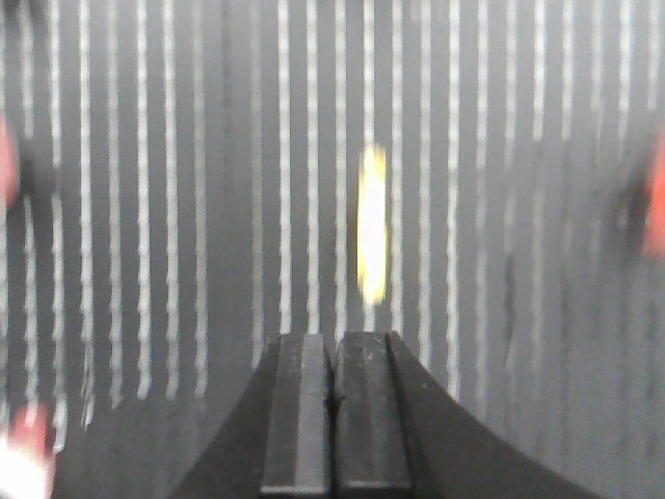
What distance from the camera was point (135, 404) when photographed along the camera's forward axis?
29.6 centimetres

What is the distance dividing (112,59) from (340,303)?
191 millimetres

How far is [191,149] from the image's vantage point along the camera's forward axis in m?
0.294

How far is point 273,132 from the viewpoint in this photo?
29.5 centimetres

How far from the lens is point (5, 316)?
0.294 meters

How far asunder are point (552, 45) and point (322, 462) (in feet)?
0.970

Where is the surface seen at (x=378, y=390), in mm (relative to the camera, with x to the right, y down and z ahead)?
(8, 28, 91)

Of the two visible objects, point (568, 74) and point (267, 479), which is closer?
point (267, 479)

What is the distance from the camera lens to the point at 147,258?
0.294 metres

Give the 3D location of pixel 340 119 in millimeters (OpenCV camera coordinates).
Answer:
(5, -65, 295)

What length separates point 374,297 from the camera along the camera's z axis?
0.972ft

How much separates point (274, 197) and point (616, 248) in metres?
0.200

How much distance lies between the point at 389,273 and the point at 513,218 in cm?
7.9

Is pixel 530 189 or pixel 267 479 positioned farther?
pixel 530 189

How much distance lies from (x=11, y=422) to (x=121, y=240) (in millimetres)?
122

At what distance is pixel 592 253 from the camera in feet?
0.979

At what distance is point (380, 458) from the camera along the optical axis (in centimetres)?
7.5

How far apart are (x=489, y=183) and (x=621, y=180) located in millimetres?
76

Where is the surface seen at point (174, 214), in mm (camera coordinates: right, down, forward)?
(-90, -10, 294)

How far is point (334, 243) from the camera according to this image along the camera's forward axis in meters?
0.295

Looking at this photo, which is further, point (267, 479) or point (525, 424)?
point (525, 424)
